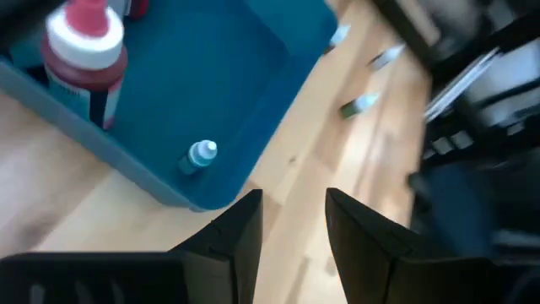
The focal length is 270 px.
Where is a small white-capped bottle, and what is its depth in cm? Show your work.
Pixel: (199, 156)
Edge pixels: (190, 148), (207, 166)
Size in pixels = √((207 - 190)² + (166 - 148)²) = 25 px
Actual size ≈ 1.7 cm
Distance from the camera = focal length · actual size / size in pixels = 270 · 1.7 / 25 = 18.4 cm
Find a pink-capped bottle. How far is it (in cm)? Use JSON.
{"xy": [83, 49], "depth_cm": 11.3}
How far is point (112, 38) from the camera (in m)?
0.118
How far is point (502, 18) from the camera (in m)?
0.463
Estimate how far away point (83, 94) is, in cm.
13.6
